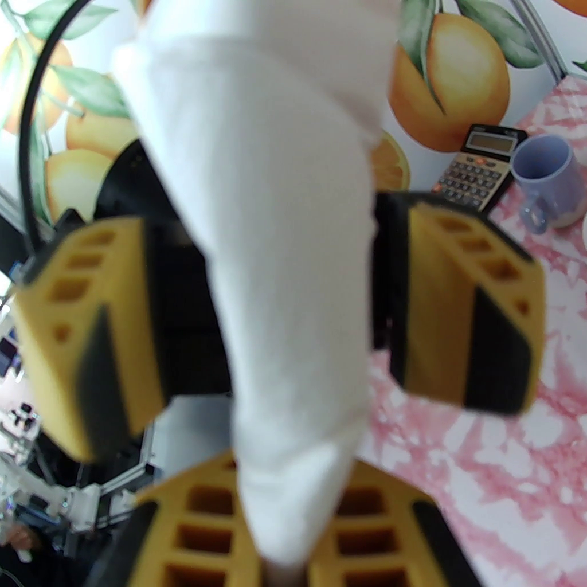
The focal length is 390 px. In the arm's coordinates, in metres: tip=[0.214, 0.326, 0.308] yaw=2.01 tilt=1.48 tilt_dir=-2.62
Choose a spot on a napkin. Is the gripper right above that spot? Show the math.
Napkin: at (256, 102)
Going straight down, the gripper lands at: (297, 466)
Gap right in the image ~ 0.051 m (as if seen from straight overhead; perspective puts the point's pixel left of the landing spot)
Gap up in the image ~ 0.009 m
Image right, in the arm's axes = (cos(yaw), sin(yaw)) = (cos(2.01), sin(2.01)) = (-0.425, 0.905)
Image up, in the arm's axes = (-sin(yaw), cos(yaw)) = (-0.905, -0.425)
Move = gap right * image right + gap up * image up = 0.051 * (-0.425, 0.905) + 0.009 * (-0.905, -0.425) = (-0.030, 0.042) m
Target = tip + move = (0.214, 0.326) + (-0.030, 0.042) = (0.184, 0.368) m
Distance to move = sqrt((-0.030)**2 + 0.042**2) = 0.052 m
Lined up (within 0.02 m)? 0.052 >= 0.02, so no
